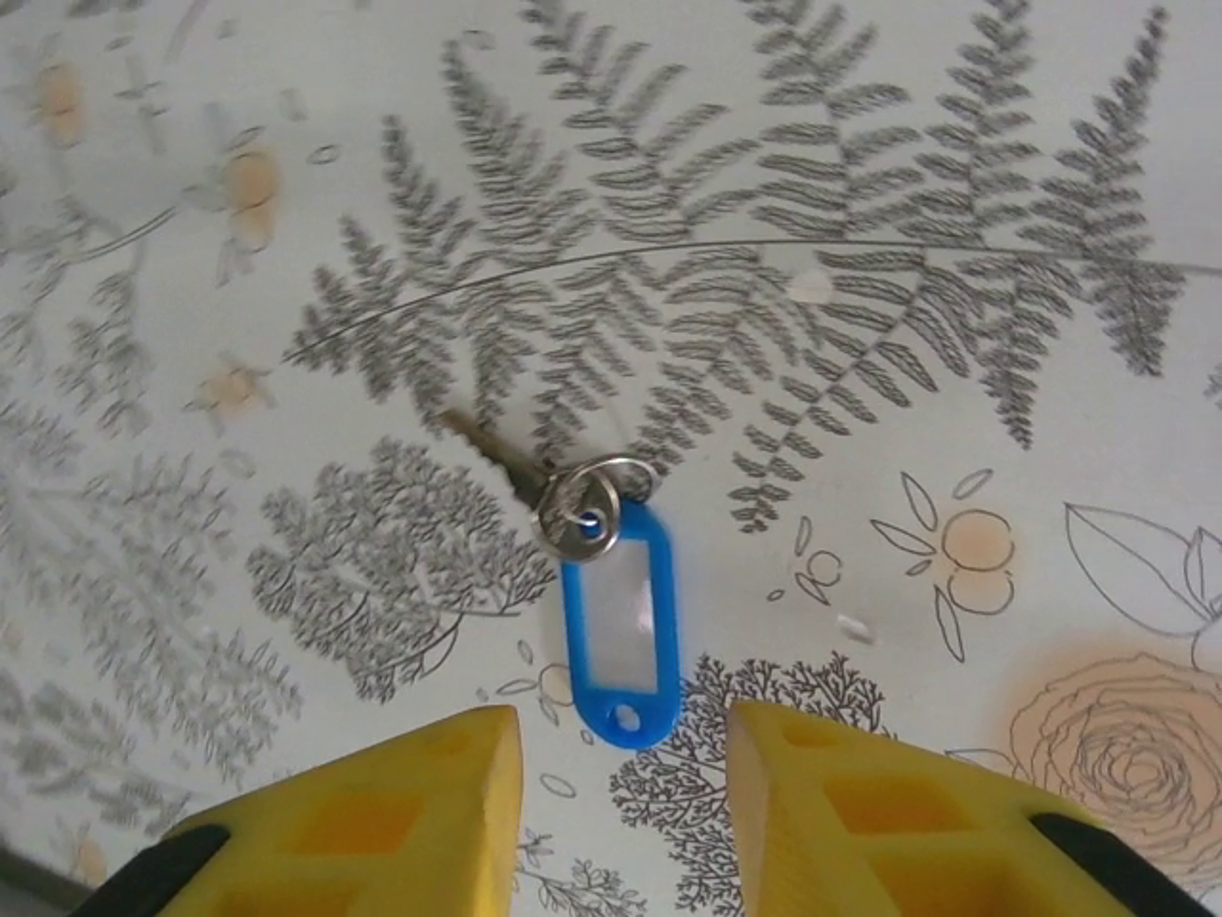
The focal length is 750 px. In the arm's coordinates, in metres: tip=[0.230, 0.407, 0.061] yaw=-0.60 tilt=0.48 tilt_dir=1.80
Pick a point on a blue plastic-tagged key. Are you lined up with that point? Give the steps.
Blue plastic-tagged key: at (615, 629)
Where the gripper would land: (713, 624)
Gap right in the image: about -0.019 m
Gap up in the image: about -0.002 m
Image right, in the arm's axes = (cos(yaw), sin(yaw)) = (cos(-0.60), sin(-0.60)) = (0.825, -0.565)
Image up, in the arm's axes = (-sin(yaw), cos(yaw)) = (0.565, 0.825)
Move = gap right * image right + gap up * image up = -0.019 * (0.825, -0.565) + (-0.002) * (0.565, 0.825) = (-0.017, 0.009) m
Target = tip + move = (0.230, 0.407) + (-0.017, 0.009) = (0.213, 0.416) m
Distance to move = sqrt((-0.017)^2 + 0.009^2) = 0.019 m
Lined up (within 0.02 m)? 0.019 < 0.02, so yes
